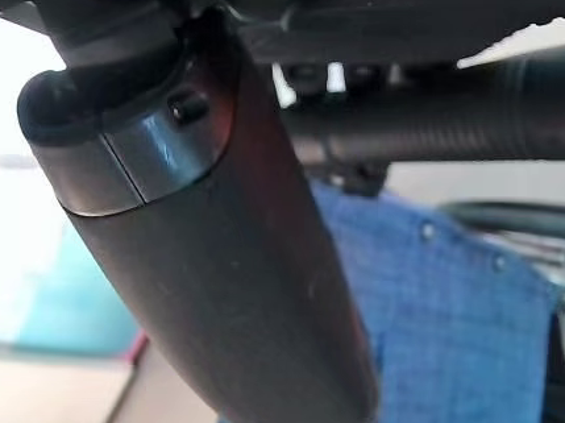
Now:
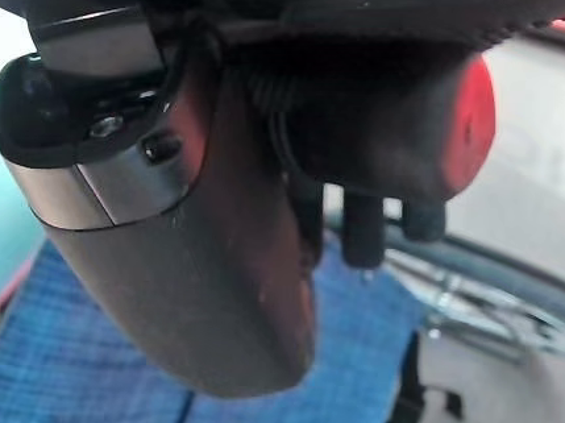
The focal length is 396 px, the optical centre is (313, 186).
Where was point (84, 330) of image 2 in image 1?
hidden
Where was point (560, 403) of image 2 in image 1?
out of view
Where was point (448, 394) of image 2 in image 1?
out of view
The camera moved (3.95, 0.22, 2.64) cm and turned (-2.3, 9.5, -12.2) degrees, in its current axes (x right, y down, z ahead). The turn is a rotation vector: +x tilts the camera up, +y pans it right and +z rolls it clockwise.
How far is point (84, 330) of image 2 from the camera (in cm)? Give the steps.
Match in image 1: hidden, so can't triangulate
Depth by eye: about 14.3 cm
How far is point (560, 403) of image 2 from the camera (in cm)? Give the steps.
Match in image 1: out of view, so can't triangulate
Depth by eye: about 56.1 cm
